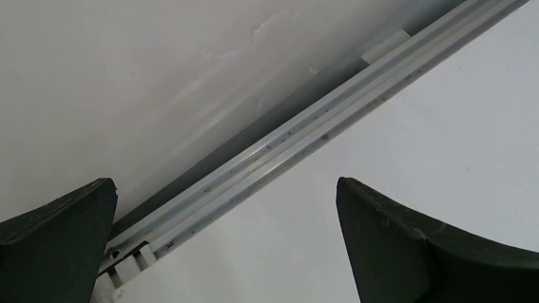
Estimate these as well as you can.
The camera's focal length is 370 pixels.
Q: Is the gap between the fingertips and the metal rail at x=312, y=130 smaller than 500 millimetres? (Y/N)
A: Y.
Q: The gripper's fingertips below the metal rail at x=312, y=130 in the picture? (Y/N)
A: Y.
